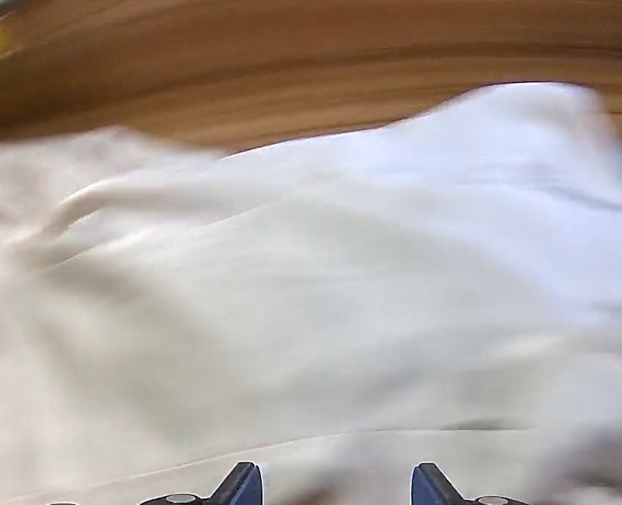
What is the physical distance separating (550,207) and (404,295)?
10.0 cm

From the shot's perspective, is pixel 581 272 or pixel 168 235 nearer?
pixel 581 272

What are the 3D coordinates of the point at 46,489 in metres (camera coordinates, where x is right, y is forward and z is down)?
(-0.141, 0.245, 0.118)

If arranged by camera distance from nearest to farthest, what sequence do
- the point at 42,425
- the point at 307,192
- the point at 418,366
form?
the point at 418,366
the point at 42,425
the point at 307,192

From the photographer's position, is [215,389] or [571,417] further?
[215,389]

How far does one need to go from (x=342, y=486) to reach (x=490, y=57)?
1.094ft

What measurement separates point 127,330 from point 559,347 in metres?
0.22

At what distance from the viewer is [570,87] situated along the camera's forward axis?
358 mm

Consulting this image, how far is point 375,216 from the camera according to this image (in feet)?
0.98

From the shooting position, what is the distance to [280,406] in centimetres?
24.0

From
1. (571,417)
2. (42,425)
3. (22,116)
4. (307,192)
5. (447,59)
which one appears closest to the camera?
(571,417)

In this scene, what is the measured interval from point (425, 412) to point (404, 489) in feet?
0.11

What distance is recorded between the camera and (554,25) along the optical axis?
378mm

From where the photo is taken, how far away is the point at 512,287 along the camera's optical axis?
254 millimetres

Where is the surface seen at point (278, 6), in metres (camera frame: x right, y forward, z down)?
(-0.027, 0.411, -0.198)

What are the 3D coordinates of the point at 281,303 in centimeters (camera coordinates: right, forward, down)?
(-1.5, 27.4, 2.5)

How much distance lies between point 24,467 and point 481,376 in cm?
24.2

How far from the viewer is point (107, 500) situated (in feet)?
0.77

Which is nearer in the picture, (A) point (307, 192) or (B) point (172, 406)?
(B) point (172, 406)

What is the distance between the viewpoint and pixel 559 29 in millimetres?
380

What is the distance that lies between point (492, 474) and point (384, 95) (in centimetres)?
27.8

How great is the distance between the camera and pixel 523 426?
0.658 feet

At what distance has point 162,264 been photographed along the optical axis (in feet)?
1.03
